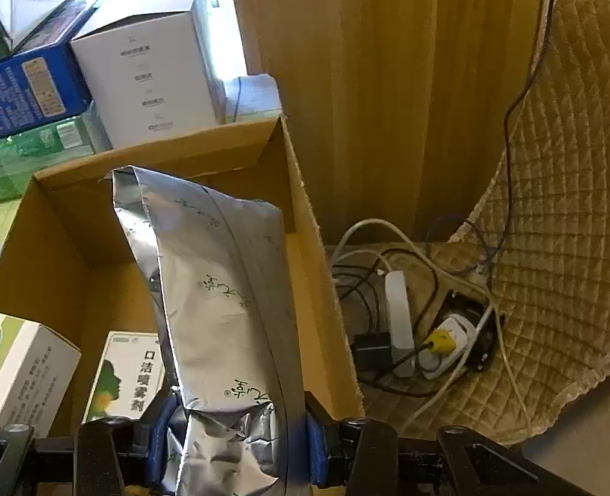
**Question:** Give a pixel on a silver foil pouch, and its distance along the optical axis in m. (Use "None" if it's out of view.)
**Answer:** (218, 310), 0.10 meters

